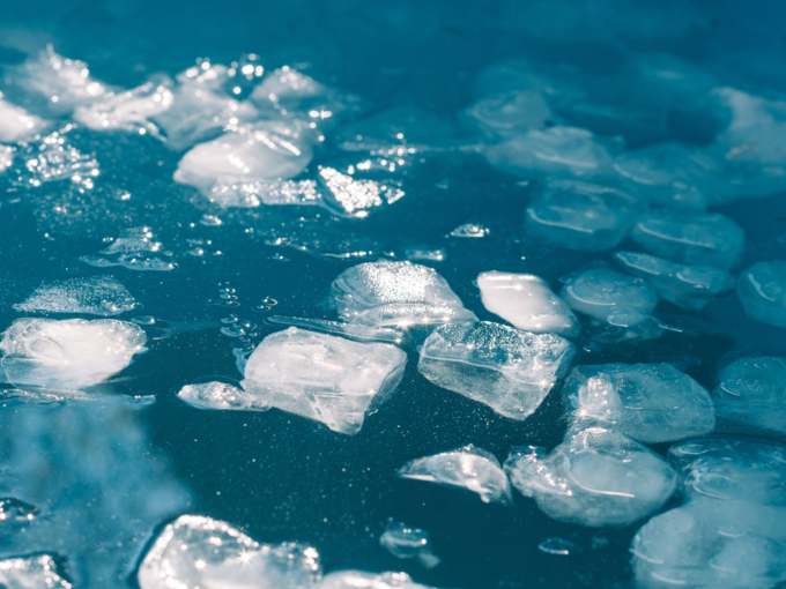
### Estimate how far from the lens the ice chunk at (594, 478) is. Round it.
Approximately 23 cm.

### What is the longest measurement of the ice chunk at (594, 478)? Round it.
About 4 cm.

